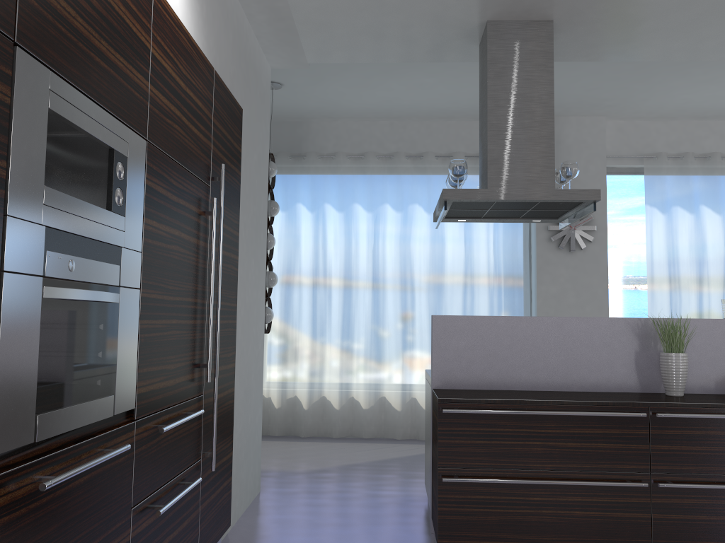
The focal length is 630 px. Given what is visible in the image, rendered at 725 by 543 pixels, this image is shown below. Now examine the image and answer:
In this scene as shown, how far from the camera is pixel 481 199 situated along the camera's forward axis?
3952 mm

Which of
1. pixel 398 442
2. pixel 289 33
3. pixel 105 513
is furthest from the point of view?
pixel 398 442

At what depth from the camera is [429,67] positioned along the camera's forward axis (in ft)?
18.2

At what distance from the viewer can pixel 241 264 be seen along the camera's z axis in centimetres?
398

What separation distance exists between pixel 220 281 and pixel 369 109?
4.05 m

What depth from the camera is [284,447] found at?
20.4ft

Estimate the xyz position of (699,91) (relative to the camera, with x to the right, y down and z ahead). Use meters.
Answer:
(3.23, -1.73, 6.02)

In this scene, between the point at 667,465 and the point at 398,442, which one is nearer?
the point at 667,465

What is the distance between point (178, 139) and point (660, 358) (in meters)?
2.89

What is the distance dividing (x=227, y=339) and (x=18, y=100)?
208cm

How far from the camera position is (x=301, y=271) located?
690 centimetres

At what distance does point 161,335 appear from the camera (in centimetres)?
243

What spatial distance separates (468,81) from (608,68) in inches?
48.1

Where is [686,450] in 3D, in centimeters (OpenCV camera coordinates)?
(168, 93, 326)

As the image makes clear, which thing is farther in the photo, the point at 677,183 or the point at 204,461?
the point at 677,183

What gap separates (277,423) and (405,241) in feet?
7.86

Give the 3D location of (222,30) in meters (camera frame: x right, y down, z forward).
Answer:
(-0.78, -1.34, 3.48)

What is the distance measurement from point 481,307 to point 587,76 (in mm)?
2523

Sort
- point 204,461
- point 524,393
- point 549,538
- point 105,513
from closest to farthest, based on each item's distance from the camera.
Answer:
point 105,513 → point 204,461 → point 549,538 → point 524,393

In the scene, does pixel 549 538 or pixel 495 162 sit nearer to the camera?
pixel 549 538

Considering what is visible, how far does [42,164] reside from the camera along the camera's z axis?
5.23 feet

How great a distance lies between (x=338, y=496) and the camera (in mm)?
4497

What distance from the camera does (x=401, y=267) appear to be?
22.3ft
